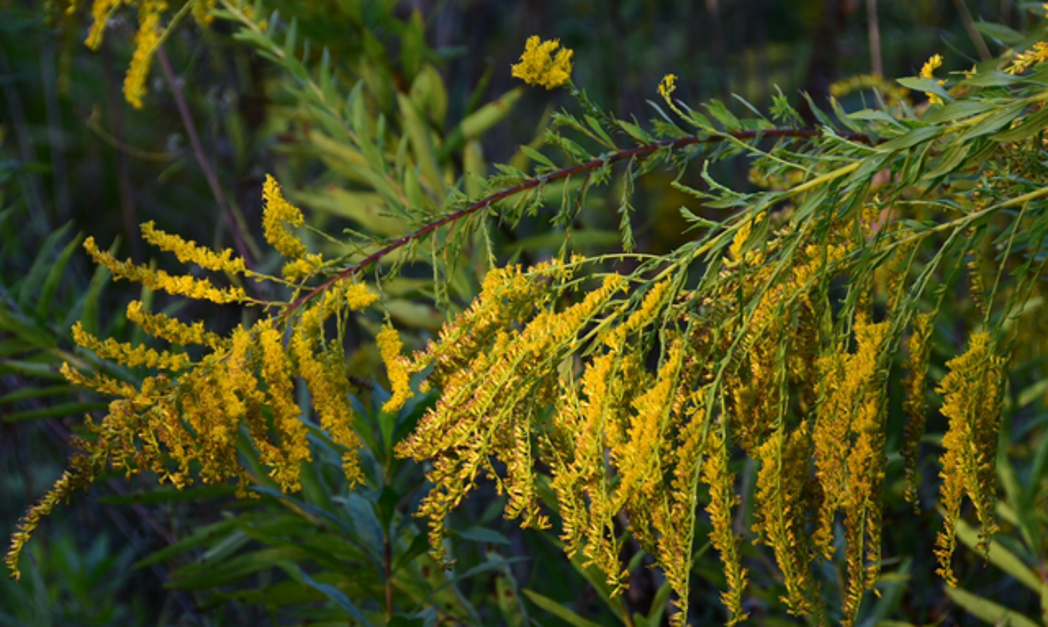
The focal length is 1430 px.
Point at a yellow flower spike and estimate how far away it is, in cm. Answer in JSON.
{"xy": [968, 444], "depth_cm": 54.1}
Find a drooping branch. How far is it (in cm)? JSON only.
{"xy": [541, 182], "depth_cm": 56.3}
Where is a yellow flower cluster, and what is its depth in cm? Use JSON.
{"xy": [212, 387], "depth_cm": 53.8}
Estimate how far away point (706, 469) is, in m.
0.533
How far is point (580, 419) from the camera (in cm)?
53.6
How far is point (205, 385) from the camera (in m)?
0.536
